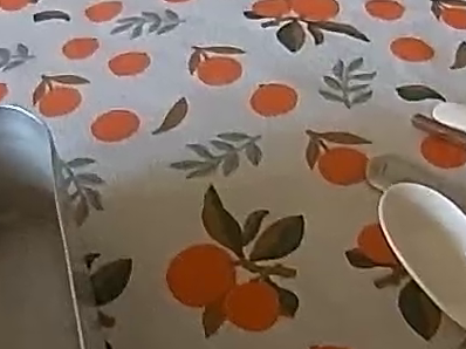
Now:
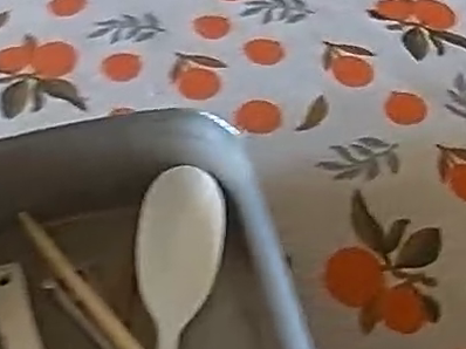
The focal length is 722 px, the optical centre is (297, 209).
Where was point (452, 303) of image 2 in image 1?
[313, 295]
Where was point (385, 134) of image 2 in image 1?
[249, 127]
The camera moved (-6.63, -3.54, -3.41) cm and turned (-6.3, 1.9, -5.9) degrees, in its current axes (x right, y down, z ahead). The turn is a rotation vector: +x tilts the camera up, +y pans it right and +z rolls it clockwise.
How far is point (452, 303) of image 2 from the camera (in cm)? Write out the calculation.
In image 1: (313, 295)
Lens distortion: small
Without the rotation = (313, 295) rotated by (6.3, -1.9, 5.9) degrees = (284, 215)
Parallax in x = 284 - 452 = -168 px
Pixels from centre = 284 - 297 = -13 px
Depth = (focal length · move right - pixels from centre · move ahead) / parallax = (722 · (-6.63) - (-13) · (-3.41)) / (-168) = (-4786.86 - 44.33) / (-168) = -4831.19 / (-168) = 28.8 cm
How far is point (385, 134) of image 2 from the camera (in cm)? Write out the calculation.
In image 1: (249, 127)
Lens distortion: small
Without the rotation = (249, 127) rotated by (6.3, -1.9, 5.9) degrees = (237, 39)
Parallax in x = 237 - 385 = -148 px
Pixels from centre = 237 - 297 = -60 px
Depth = (focal length · move right - pixels from centre · move ahead) / parallax = (722 · (-6.63) - (-60) · (-3.41)) / (-148) = (-4786.86 - 204.6) / (-148) = -4991.46 / (-148) = 33.7 cm
